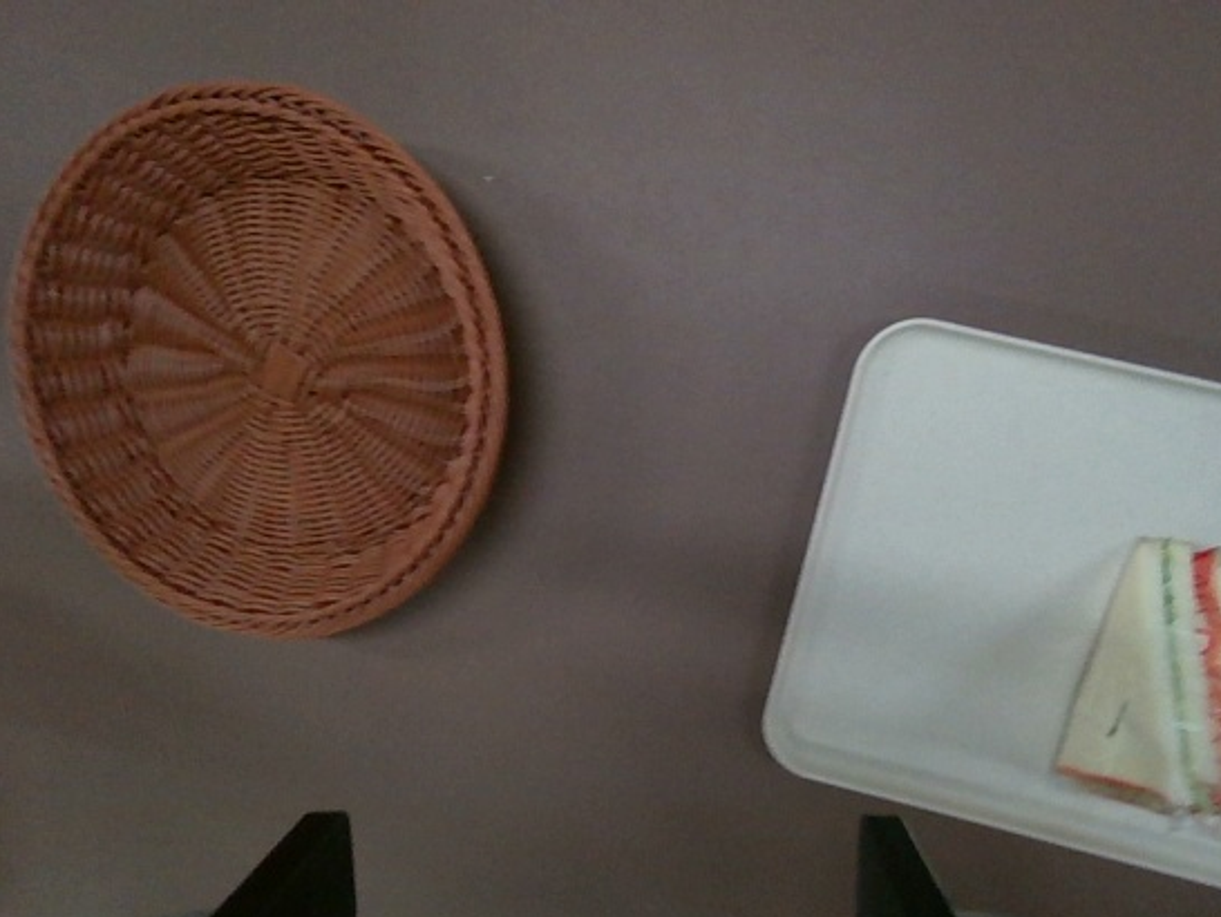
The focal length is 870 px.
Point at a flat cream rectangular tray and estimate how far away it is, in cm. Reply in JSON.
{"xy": [962, 558], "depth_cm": 47.8}
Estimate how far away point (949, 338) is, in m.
0.458
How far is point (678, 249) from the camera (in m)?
0.471
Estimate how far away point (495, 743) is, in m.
0.543
